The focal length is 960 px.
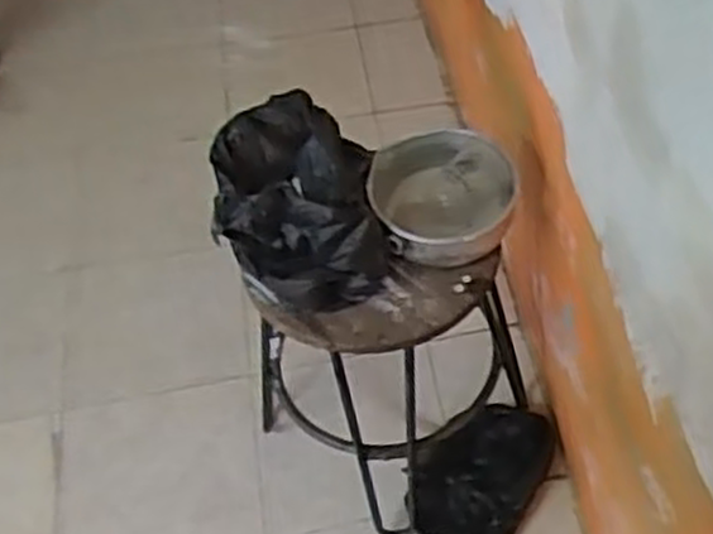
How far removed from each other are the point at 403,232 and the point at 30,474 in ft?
2.59

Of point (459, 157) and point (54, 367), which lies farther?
point (54, 367)

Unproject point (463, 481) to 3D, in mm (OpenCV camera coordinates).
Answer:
(166, 331, 1483)

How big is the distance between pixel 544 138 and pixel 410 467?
1.838ft

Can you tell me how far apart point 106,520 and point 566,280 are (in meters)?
0.80

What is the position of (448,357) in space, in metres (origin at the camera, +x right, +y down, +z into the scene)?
(0.166, 0.163, 1.725)

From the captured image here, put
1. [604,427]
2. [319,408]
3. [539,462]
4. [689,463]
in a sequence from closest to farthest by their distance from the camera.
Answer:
[689,463]
[604,427]
[539,462]
[319,408]

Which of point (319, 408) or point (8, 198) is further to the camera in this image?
point (8, 198)

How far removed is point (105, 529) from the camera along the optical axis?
1.54 meters

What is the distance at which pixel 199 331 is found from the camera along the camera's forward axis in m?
1.80

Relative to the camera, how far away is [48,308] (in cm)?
188.9

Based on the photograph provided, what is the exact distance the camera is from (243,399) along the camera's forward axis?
1654mm

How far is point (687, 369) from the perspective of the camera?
2.826 ft

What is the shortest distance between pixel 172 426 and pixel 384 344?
0.61 m

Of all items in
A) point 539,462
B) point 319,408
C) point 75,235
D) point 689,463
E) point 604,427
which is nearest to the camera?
point 689,463

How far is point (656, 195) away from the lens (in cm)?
83.8

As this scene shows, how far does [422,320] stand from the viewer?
1.20 m

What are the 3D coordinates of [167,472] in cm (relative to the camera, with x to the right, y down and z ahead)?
(-28.9, 32.4, 159.6)

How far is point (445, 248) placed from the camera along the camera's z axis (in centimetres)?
118.0

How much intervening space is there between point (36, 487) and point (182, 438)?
221 mm

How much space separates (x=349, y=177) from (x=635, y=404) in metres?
0.43

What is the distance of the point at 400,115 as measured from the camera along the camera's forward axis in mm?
2167

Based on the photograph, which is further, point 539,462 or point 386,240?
point 539,462
